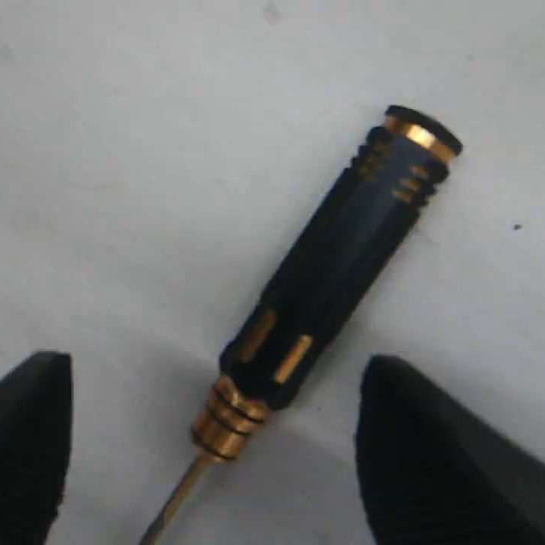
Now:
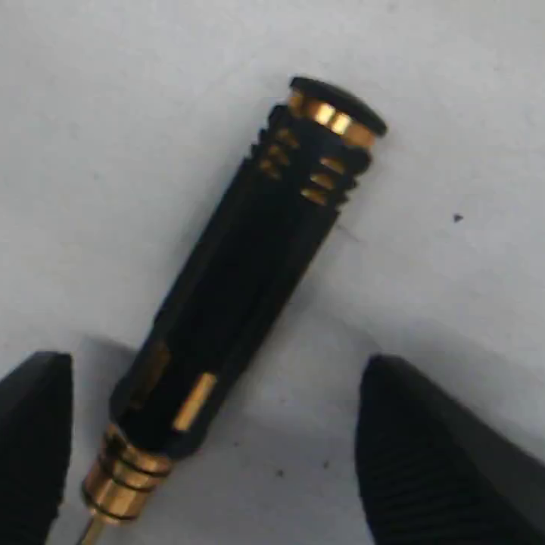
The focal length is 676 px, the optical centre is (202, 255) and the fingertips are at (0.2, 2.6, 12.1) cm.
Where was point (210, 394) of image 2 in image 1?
[305, 355]
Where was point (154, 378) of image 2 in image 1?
[261, 336]
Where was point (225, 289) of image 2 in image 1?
[325, 267]
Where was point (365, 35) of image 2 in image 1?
[445, 79]
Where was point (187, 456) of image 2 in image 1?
[282, 407]
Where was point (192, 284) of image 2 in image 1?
[297, 263]
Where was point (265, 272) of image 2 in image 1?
[358, 255]
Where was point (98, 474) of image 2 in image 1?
[205, 418]
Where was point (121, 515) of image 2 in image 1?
[224, 454]
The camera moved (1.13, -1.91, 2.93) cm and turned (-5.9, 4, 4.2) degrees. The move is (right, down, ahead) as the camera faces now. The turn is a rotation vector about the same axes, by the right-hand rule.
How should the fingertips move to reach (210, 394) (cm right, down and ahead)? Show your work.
Match in image 1: (305, 355)
Lens distortion: small
Corrected for the turn = (305, 355) rotated by (5.9, -4, -4.2) degrees = (261, 278)
Shift in y = 278 - 394 = -116 px
Pixels from centre = 278 - 255 = 23 px
Depth = (focal length * move down - pixels from centre * move ahead) / shift = (676 * (-1.91) - 23 * 2.93) / (-116) = (-1291.16 - 67.39) / (-116) = -1358.55 / (-116) = 11.7 cm
Right of the camera = (x - centre x) * depth / focal length = (210 - 202) * 11.7 / 676 = 0.1 cm
Down from the camera = (y - centre y) * depth / focal length = (394 - 255) * 11.7 / 676 = 2.4 cm
Offset = (right, down, depth) - fingertips = (0.1, 2.4, 11.7) - (0.2, 2.6, 12.1) = (-0.1, -0.2, -0.4) cm
Between the fingers? yes
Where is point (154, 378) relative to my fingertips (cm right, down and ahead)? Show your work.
Match in image 1: (261, 336)
Lens distortion: small
Corrected for the turn = (261, 336) rotated by (5.9, -4, -4.2) degrees = (217, 263)
Shift in y = 263 - 378 = -115 px
Pixels from centre = 263 - 255 = 8 px
Depth = (focal length * move down - pixels from centre * move ahead) / shift = (676 * (-1.91) - 8 * 2.93) / (-115) = (-1291.16 - 23.44) / (-115) = -1314.6 / (-115) = 11.4 cm
Right of the camera = (x - centre x) * depth / focal length = (154 - 202) * 11.4 / 676 = -0.8 cm
Down from the camera = (y - centre y) * depth / focal length = (378 - 255) * 11.4 / 676 = 2.1 cm
Offset = (right, down, depth) - fingertips = (-0.8, 2.1, 11.4) - (0.2, 2.6, 12.1) = (-1.0, -0.5, -0.7) cm
Between the fingers? yes
